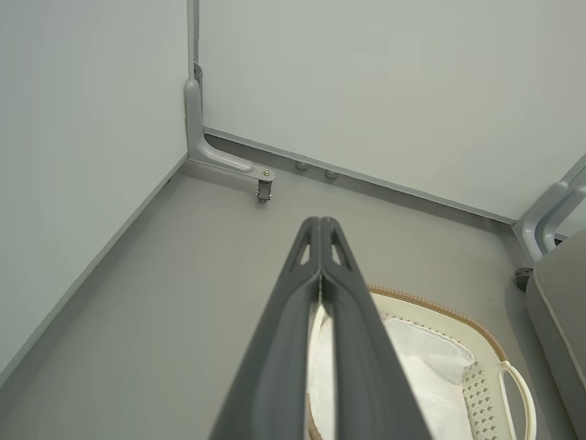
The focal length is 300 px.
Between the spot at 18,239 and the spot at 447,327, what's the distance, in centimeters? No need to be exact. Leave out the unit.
59
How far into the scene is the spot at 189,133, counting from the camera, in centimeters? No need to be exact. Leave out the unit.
67
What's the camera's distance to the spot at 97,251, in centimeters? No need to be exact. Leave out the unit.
48
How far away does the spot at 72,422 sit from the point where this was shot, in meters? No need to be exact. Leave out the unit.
0.41
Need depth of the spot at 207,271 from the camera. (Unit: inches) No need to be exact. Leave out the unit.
24
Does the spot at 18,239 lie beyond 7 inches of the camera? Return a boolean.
True
